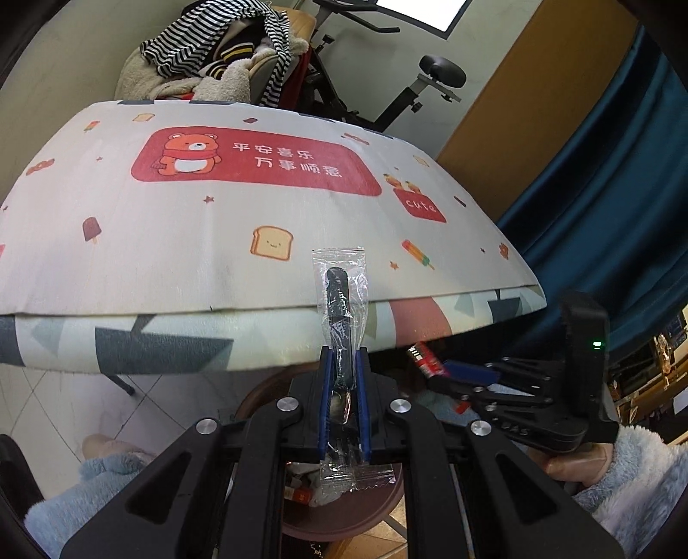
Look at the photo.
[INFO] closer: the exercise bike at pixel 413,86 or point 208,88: point 208,88
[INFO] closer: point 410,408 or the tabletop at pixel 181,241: point 410,408
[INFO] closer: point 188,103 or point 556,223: point 188,103
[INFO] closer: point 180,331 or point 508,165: point 180,331
